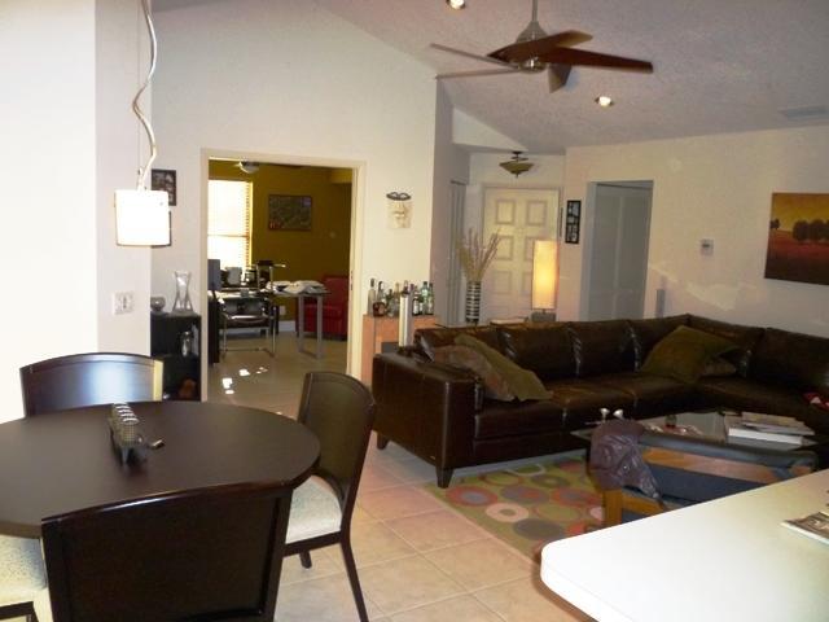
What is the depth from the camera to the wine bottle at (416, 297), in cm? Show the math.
Edges: (416, 283), (416, 315)
Actual span across the line of sight ≈ 30.7 cm
Span in pixels = 315 - 283 = 32 px
Focal length ≈ 690 px
Depth = focal length * actual span / span in pixels = 690 * 30.7 / 32 = 662.0 cm
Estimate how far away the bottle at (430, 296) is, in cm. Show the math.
Edges: (430, 281), (429, 315)
Actual span across the line of sight ≈ 32.5 cm
Span in pixels = sqrt((430 - 429)^2 + (315 - 281)^2) = 34 px
Depth = focal length * actual span / span in pixels = 690 * 32.5 / 34 = 659.6 cm
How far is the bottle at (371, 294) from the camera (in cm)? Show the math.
Edges: (373, 277), (371, 314)
Actual span across the line of sight ≈ 34.4 cm
Span in pixels = sqrt((373 - 371)^2 + (314 - 277)^2) = 37 px
Depth = focal length * actual span / span in pixels = 690 * 34.4 / 37 = 641.5 cm
